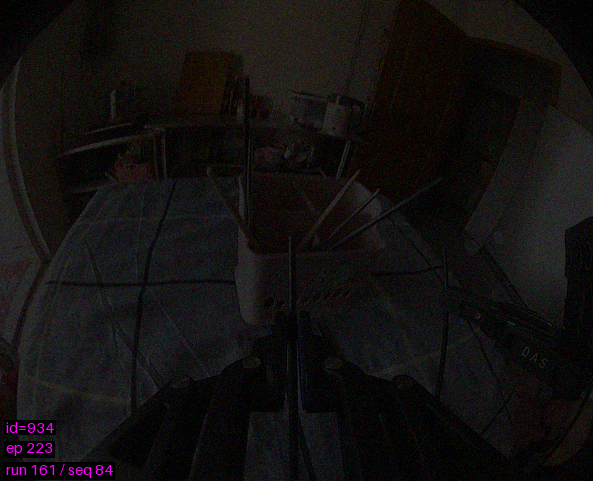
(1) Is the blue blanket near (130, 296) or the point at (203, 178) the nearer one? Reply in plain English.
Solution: Should be the blue blanket near (130, 296).
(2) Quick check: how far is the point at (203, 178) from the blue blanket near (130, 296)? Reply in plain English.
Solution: The distance is about 33.7 centimetres.
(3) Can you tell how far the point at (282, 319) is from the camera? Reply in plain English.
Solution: 11.0 centimetres from the camera.
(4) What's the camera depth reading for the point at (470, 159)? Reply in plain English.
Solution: It's about 249.9 centimetres away.
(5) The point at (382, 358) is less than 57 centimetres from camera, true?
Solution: Yes
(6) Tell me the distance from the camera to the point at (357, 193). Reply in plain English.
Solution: Close to 26.4 centimetres.
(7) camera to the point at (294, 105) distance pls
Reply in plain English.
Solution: Around 120.1 centimetres.
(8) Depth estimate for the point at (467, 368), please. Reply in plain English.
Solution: It's 24.1 centimetres away.
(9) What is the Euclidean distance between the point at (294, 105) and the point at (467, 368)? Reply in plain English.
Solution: I'd say 151.0 centimetres.
